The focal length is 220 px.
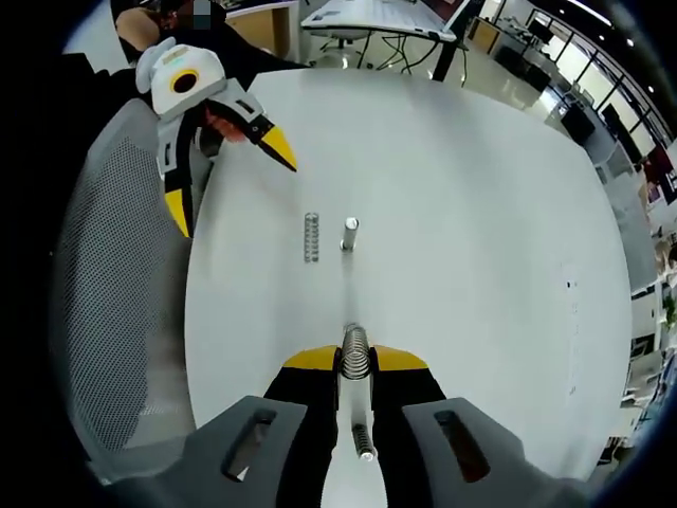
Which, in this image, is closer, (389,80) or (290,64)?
(389,80)

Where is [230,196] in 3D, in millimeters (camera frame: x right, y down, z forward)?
(-153, -68, 256)

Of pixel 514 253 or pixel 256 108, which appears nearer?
pixel 256 108

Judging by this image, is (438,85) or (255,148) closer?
(255,148)

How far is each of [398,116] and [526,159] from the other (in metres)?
0.297

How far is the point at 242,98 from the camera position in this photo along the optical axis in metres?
0.170

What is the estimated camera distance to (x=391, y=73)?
387 mm

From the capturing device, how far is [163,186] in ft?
0.675

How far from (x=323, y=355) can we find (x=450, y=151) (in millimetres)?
345

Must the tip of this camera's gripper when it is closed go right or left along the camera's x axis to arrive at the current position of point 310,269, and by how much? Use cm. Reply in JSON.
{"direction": "left", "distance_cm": 4.4}

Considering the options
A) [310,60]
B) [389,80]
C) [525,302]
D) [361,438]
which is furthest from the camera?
[310,60]

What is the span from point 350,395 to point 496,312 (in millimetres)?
201

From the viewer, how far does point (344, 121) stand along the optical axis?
0.313 meters

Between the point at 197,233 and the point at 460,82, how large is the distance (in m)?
2.890

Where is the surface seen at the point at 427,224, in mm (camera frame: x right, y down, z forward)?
(97, -30, 263)

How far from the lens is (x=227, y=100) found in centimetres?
16.4

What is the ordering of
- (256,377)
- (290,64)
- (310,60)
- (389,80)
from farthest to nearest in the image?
1. (310,60)
2. (290,64)
3. (389,80)
4. (256,377)

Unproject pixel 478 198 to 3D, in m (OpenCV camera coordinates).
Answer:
(0.191, -0.074, 0.285)

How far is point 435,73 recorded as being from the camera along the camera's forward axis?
44.9 cm

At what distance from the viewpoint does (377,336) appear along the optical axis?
0.217 meters

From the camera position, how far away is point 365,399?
193 millimetres

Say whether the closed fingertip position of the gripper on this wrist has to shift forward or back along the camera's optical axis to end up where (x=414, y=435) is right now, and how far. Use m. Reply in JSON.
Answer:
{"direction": "back", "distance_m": 0.083}

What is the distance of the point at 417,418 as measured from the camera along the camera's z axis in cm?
5.0

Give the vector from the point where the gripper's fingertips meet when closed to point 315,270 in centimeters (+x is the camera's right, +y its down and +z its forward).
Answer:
(-3.9, -3.9, 10.9)

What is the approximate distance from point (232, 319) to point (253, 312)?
2.7 cm

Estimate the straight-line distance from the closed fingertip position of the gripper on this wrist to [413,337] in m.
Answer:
0.117

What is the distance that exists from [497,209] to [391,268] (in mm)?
201
